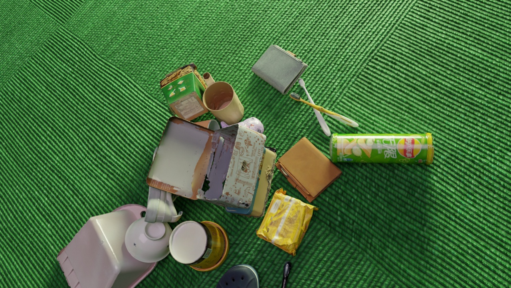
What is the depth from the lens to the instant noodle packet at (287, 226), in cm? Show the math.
Opposite edges: (297, 199), (274, 245)
True span across the view: about 12.0 cm
Span in the image = sqrt((297 - 274)^2 + (245 - 199)^2) = 51 px
Focal length: about 370 px
Depth = focal length * true span / span in the image = 370 * 12.0 / 51 = 87.1 cm
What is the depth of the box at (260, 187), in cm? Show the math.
Opposite edges: (274, 148), (231, 213)
True span across the view: about 18.7 cm
Span in the image = sqrt((274 - 231)^2 + (213 - 148)^2) = 78 px
Depth = focal length * true span / span in the image = 370 * 18.7 / 78 = 88.7 cm
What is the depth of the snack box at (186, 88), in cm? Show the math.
Opposite edges: (176, 68), (198, 117)
True span across the view: about 14.1 cm
Span in the image = sqrt((198 - 176)^2 + (117 - 68)^2) = 54 px
Depth = focal length * true span / span in the image = 370 * 14.1 / 54 = 96.6 cm
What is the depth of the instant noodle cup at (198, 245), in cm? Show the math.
Opposite edges: (168, 245), (229, 245)
True span across the view: about 14.0 cm
Span in the image = 229 - 168 = 61 px
Depth = focal length * true span / span in the image = 370 * 14.0 / 61 = 84.9 cm
